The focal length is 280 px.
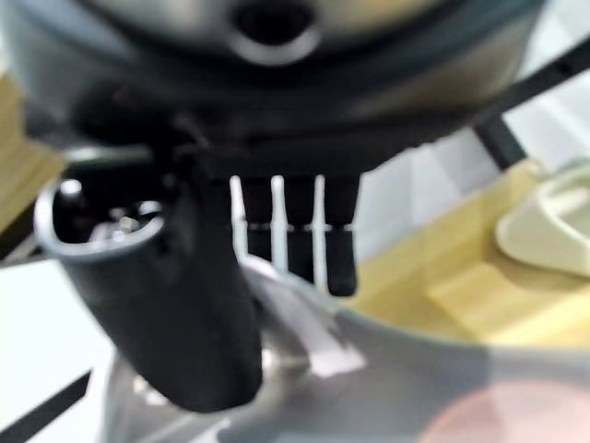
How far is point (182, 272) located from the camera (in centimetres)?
6.1

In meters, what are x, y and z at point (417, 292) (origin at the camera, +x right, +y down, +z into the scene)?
(0.159, 0.080, 0.358)

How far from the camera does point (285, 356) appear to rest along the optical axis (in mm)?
121

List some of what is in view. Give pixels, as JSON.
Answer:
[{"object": "grey slipper", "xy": [387, 378]}]

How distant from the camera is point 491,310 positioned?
0.268m

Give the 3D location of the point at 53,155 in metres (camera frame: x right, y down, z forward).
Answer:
(-0.199, -0.062, 0.229)

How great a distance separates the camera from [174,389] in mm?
81

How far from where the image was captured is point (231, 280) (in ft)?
0.249

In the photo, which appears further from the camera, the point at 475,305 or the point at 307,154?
the point at 475,305

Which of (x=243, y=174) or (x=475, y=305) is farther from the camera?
(x=475, y=305)

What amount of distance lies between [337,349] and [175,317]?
73mm

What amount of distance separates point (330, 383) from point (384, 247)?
0.323 metres

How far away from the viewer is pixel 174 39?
4.0 cm

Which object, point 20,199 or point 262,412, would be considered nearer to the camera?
point 262,412

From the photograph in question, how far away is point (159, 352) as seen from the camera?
0.070 metres

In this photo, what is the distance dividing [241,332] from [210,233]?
0.035 m

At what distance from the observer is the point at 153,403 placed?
0.440 ft

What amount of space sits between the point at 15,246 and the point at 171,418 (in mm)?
266
